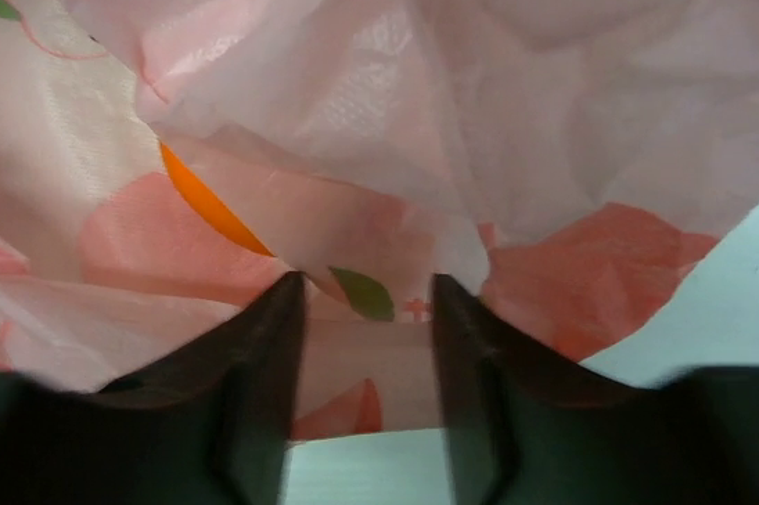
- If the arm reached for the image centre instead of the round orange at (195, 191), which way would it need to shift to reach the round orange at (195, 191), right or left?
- Left
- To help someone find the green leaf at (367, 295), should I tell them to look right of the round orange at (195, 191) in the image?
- Yes
